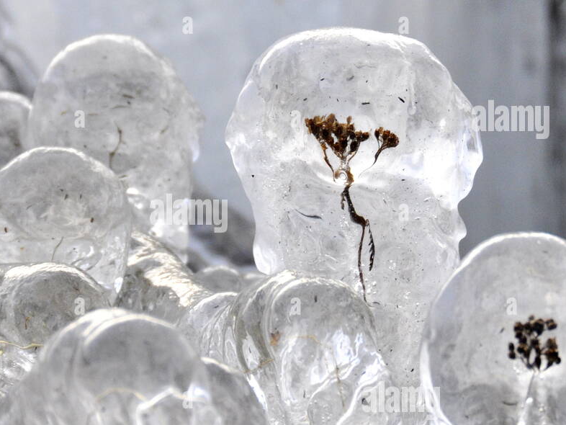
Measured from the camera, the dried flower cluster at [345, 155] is 73.0 cm away.
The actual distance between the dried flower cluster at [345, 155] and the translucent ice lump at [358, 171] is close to 1.0 cm.
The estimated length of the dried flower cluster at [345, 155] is 7.6 cm.
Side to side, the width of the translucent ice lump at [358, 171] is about 9.7 cm.
